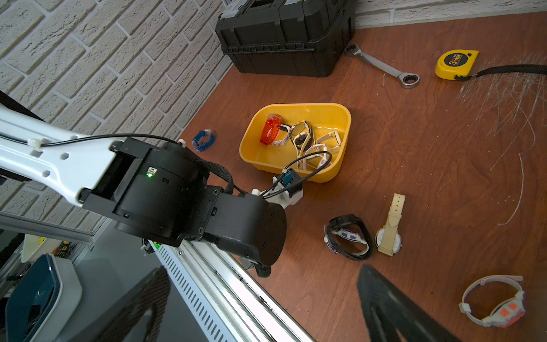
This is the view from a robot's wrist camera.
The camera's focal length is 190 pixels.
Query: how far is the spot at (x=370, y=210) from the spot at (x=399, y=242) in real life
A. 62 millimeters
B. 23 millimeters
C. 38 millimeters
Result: A
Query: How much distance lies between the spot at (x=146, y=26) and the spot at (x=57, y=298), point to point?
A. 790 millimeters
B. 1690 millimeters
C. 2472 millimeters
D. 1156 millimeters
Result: A
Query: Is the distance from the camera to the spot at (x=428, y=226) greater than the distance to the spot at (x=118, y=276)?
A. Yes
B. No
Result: B
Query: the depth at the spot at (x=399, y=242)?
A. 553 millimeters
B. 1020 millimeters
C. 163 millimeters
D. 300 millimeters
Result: D
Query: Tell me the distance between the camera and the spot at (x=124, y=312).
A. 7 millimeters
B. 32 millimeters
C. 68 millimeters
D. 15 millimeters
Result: C
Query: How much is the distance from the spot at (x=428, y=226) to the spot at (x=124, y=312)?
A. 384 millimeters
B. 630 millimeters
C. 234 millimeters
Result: A
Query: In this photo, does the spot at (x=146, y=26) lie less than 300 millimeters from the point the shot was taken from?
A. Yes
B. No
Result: B
